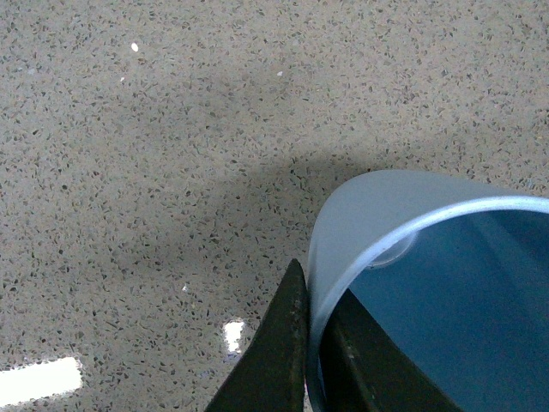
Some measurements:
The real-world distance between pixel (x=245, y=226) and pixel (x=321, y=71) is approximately 10 centimetres.
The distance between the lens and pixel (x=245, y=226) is 18 centimetres.
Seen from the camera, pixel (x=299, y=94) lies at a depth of 19 centimetres.
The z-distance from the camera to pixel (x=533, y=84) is 19 centimetres.
